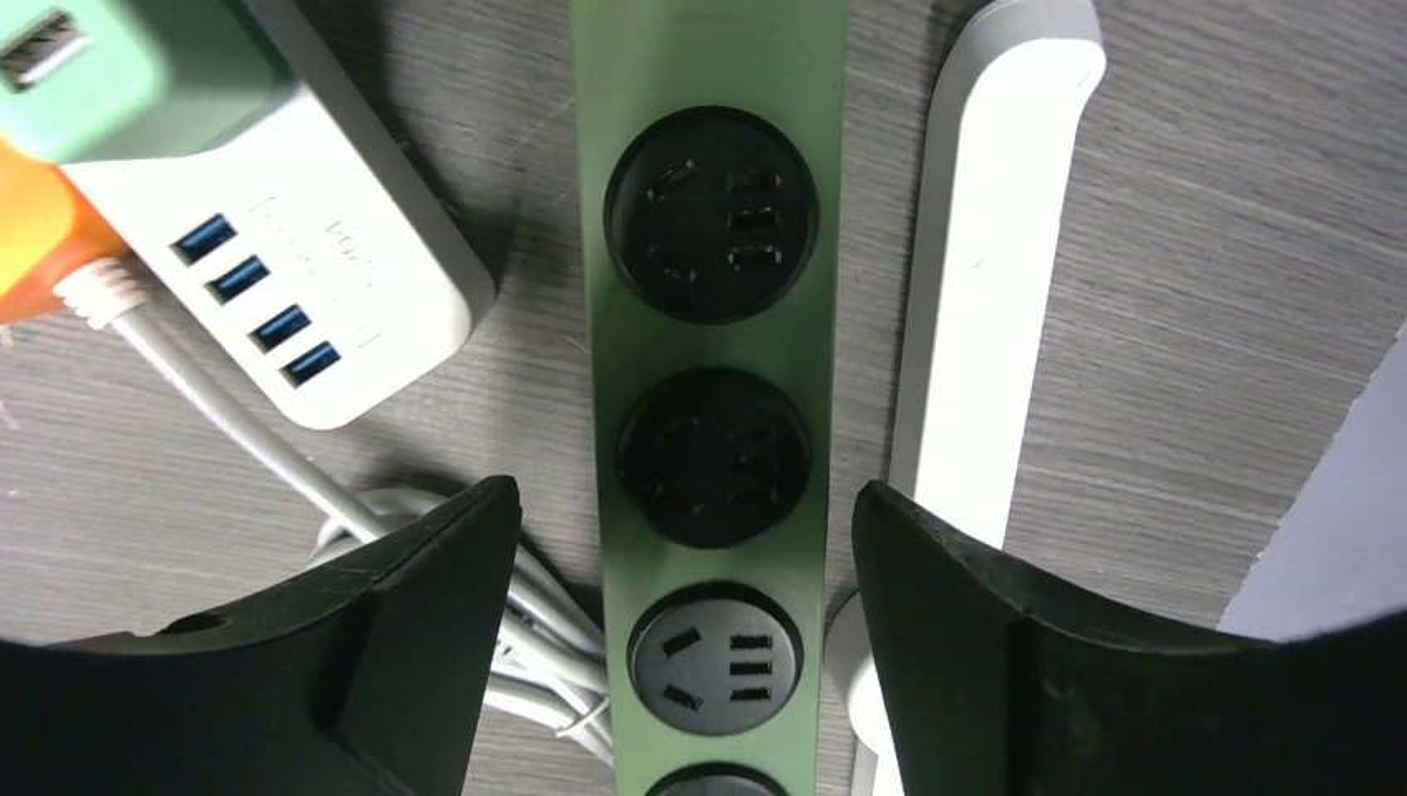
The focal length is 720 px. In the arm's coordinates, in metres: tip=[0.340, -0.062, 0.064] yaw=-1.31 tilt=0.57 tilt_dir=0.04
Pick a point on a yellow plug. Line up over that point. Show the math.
Yellow plug: pixel (55, 232)
Going straight down, the gripper lands at: (680, 493)
Error right in the image ~ -0.119 m
Error up in the image ~ 0.052 m
Image right, in the arm's axes = (cos(yaw), sin(yaw)) = (cos(-1.31), sin(-1.31)) = (0.258, -0.966)
Image up, in the arm's axes = (-sin(yaw), cos(yaw)) = (0.966, 0.258)
Move = error right * image right + error up * image up = -0.119 * (0.258, -0.966) + 0.052 * (0.966, 0.258) = (0.020, 0.128) m
Goal = tip + move = (0.340, -0.062) + (0.020, 0.128) = (0.360, 0.066) m
Distance to move = sqrt(0.020**2 + 0.128**2) = 0.130 m
Lined up before moving (within 0.02 m)? 0.130 >= 0.02, so no
